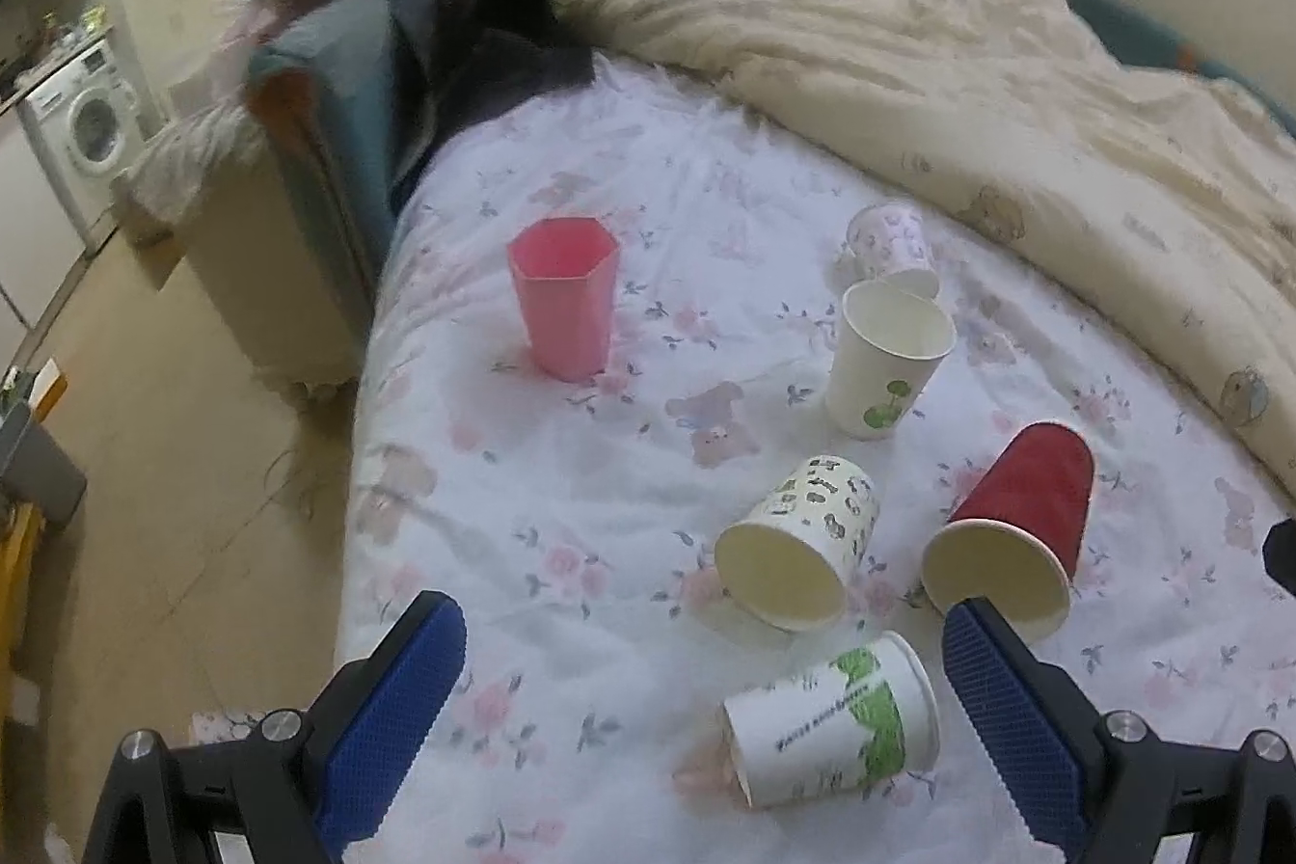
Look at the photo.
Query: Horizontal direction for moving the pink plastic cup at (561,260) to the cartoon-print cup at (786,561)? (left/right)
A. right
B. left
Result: A
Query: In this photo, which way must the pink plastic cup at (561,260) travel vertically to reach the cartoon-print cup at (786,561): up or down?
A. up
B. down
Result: B
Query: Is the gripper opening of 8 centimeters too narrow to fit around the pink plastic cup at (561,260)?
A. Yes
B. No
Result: B
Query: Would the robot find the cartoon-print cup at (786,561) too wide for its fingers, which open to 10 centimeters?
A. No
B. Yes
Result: A
